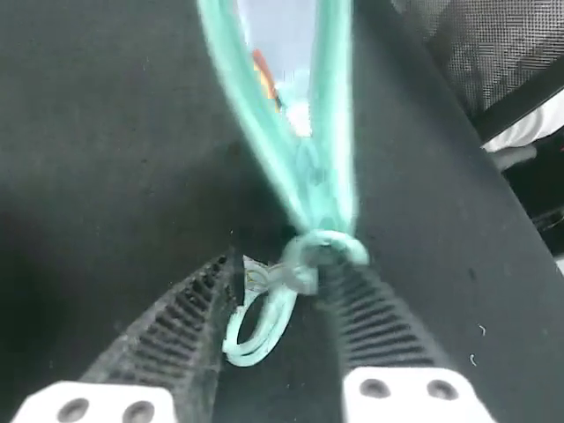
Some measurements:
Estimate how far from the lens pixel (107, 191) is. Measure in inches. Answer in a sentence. From the lens, pixel (107, 191) is about 9.6 inches away.
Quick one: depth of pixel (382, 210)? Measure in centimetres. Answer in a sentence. The camera is separated from pixel (382, 210) by 34.8 centimetres.
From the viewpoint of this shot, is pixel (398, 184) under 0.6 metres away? yes
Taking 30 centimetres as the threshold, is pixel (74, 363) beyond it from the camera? no
